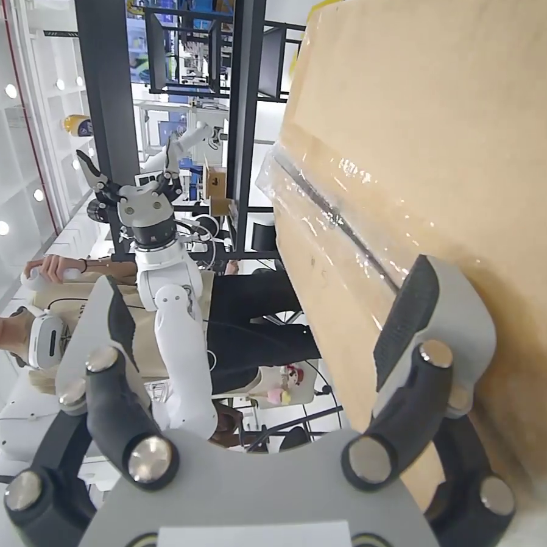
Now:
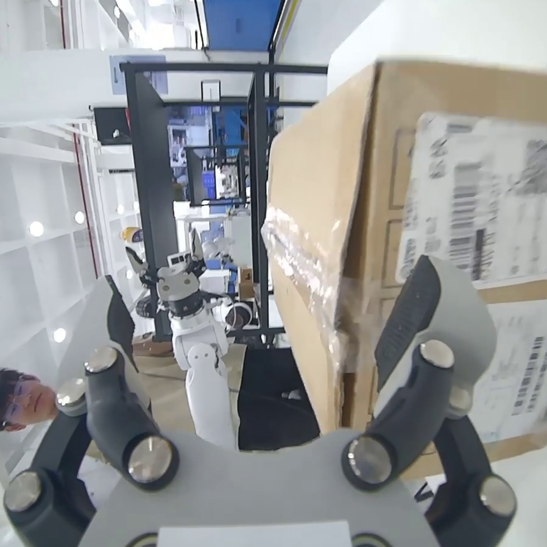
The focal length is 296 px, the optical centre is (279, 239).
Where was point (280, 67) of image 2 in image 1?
out of view
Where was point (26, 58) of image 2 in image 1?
out of view
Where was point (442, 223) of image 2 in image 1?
out of view
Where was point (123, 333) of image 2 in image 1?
on the gripper
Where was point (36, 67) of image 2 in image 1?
out of view
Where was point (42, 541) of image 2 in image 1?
on the gripper
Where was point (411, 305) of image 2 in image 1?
on the gripper
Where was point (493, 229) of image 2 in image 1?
out of view
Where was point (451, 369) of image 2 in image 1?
on the gripper
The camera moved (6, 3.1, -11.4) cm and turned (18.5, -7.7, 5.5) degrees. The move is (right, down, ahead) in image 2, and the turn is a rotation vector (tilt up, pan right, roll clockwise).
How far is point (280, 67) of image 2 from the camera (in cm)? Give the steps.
Match in image 1: out of view, so can't triangulate
Depth by eye ≈ 75.3 cm
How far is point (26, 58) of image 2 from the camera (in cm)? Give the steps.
Match in image 1: out of view, so can't triangulate
Depth by eye ≈ 307.5 cm
